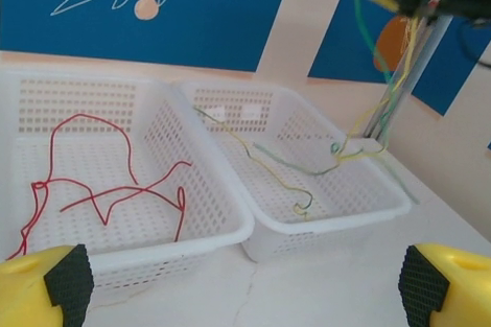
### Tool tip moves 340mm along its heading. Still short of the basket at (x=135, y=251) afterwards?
No.

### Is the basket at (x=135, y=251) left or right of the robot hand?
Left.

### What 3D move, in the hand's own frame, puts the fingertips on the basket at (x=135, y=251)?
Left 95mm, down 196mm, forward 203mm.

